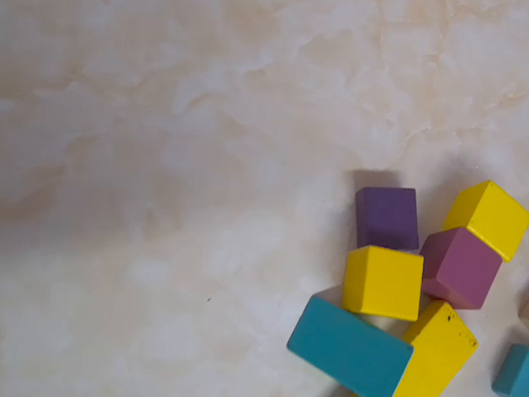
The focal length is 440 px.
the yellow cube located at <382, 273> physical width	4 centimeters
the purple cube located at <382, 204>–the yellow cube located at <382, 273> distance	4 centimeters
